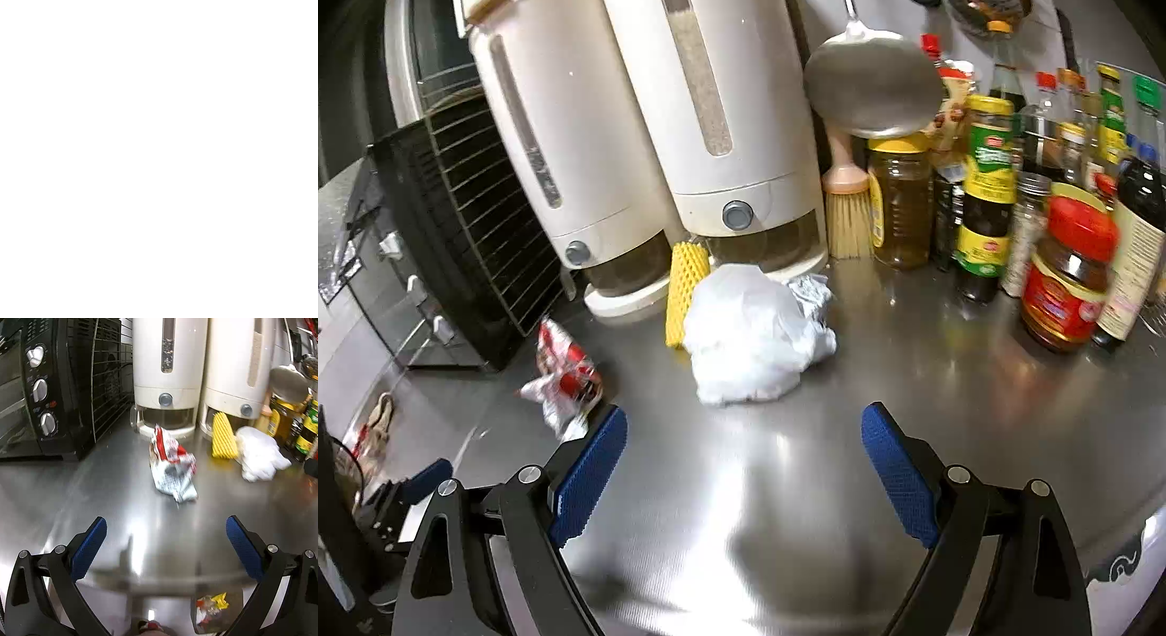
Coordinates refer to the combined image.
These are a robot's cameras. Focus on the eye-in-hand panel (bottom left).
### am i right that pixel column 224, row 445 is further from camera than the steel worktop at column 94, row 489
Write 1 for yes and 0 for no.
1

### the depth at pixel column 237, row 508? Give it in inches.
7.5 in.

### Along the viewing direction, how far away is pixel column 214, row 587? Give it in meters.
0.117 m.

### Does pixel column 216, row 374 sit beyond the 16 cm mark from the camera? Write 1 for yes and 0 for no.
1

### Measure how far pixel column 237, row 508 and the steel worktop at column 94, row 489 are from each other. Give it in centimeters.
21.4 cm.

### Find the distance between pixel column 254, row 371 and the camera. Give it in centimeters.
20.0 cm.

